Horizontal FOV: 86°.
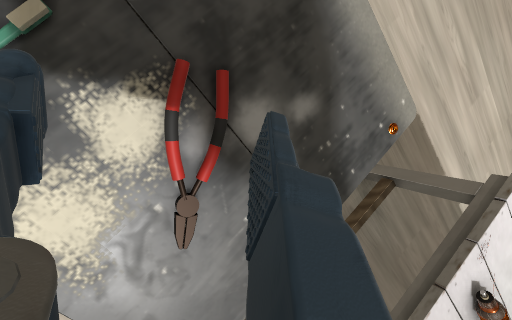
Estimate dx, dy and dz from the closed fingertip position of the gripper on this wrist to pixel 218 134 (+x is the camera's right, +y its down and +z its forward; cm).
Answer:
(-3.7, -1.3, 12.5)

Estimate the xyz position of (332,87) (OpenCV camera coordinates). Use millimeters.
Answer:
(94, -89, 335)

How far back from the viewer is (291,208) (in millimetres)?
72

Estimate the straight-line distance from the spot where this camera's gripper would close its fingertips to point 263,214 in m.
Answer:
0.066

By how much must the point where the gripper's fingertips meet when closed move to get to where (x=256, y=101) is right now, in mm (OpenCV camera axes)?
(0, -51, 151)

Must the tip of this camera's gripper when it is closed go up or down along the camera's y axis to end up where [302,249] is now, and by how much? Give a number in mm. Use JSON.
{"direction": "down", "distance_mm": 31}

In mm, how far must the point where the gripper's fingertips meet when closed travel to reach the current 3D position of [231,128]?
147

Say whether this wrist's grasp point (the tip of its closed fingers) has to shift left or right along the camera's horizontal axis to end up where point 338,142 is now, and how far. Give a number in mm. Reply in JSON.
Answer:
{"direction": "right", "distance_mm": 105}

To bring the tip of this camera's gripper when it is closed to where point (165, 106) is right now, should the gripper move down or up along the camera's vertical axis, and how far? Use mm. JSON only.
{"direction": "up", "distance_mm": 38}

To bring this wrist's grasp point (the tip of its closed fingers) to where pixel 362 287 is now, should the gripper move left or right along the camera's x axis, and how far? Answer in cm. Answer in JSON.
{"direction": "right", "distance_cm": 2.1}

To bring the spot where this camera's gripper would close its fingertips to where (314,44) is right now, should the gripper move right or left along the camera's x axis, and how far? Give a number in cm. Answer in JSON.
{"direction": "right", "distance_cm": 6.7}

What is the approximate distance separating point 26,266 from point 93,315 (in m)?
0.269

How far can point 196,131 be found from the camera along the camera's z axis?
10.70 inches

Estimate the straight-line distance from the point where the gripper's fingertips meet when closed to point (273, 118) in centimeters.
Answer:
2.0

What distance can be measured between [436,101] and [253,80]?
82.6 centimetres

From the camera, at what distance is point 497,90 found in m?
1.012

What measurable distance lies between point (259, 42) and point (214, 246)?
0.729ft

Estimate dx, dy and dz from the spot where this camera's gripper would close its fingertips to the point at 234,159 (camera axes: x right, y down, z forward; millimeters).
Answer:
(-24, 11, 149)

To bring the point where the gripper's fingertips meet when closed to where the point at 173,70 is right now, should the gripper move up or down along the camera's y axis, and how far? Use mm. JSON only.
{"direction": "up", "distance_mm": 71}

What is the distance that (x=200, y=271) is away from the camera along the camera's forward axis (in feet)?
0.963
